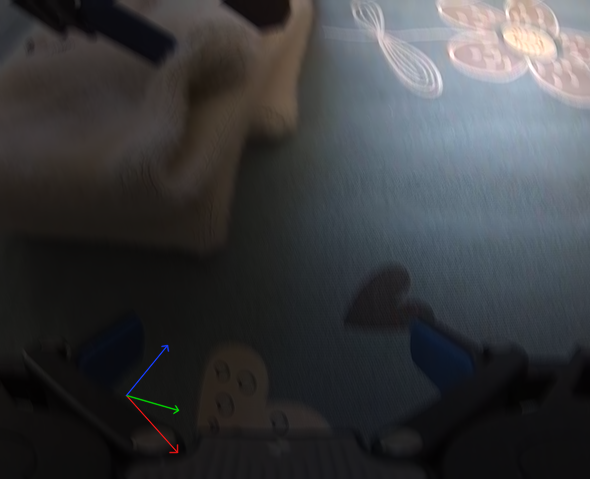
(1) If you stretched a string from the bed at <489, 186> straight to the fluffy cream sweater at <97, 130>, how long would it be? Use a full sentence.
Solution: A straight line from the bed at <489, 186> to the fluffy cream sweater at <97, 130> would be 21.0 cm long.
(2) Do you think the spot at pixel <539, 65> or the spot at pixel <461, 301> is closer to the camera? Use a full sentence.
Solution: Of the spot at pixel <539, 65> and the spot at pixel <461, 301>, the shallower in depth is the spot at pixel <461, 301>.
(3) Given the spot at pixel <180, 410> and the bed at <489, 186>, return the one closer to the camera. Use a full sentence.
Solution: Between the spot at pixel <180, 410> and the bed at <489, 186>, the one that comes first in depth is the spot at pixel <180, 410>.
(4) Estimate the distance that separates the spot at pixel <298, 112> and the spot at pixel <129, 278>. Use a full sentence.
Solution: Going straight from the spot at pixel <298, 112> to the spot at pixel <129, 278> covers 14.4 cm.
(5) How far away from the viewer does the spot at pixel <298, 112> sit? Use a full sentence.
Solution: The range from the camera to the spot at pixel <298, 112> is 25.5 cm.
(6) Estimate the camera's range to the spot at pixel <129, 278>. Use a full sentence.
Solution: From where the picture was taken, the spot at pixel <129, 278> is about 21.5 cm away.
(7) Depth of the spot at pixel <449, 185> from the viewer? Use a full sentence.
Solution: The distance from the camera to the spot at pixel <449, 185> comes out to 21.6 cm.
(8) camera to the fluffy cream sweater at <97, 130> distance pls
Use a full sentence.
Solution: The camera sees the fluffy cream sweater at <97, 130> at a depth of 18.9 cm.
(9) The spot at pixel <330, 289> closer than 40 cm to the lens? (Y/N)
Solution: Y
